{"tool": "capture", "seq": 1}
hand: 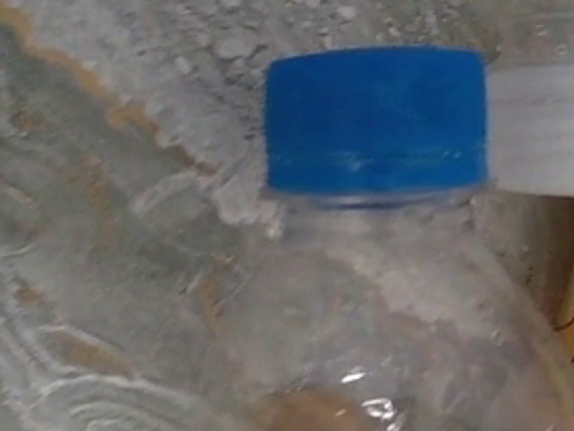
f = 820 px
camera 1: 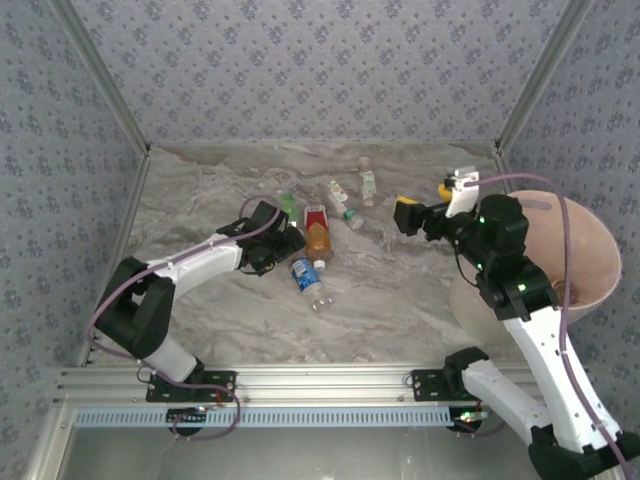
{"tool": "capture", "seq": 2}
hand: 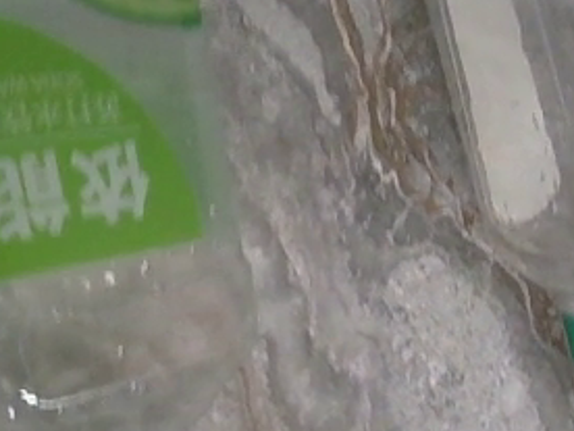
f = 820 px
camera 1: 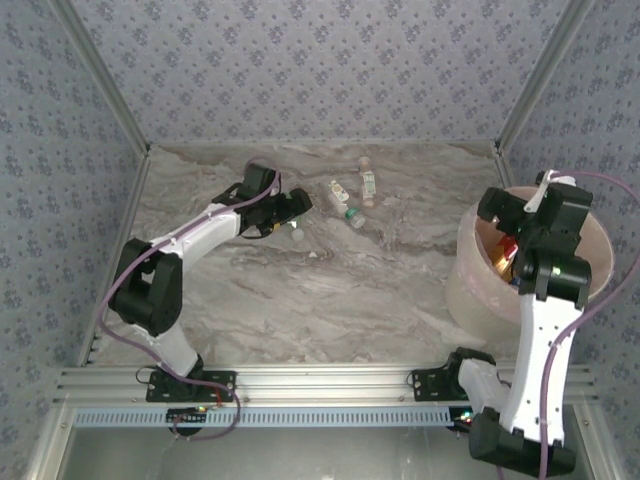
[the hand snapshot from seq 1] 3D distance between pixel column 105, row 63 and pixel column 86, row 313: 3.9 centimeters
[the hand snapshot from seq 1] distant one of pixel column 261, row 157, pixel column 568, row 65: pixel column 261, row 157
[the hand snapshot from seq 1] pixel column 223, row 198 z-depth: 14.0 centimeters
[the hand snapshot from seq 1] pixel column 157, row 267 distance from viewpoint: 13.6 centimeters
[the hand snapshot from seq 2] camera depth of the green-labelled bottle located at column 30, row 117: 12.7 centimeters
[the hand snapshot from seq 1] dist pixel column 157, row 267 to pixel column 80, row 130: 2.5 centimeters
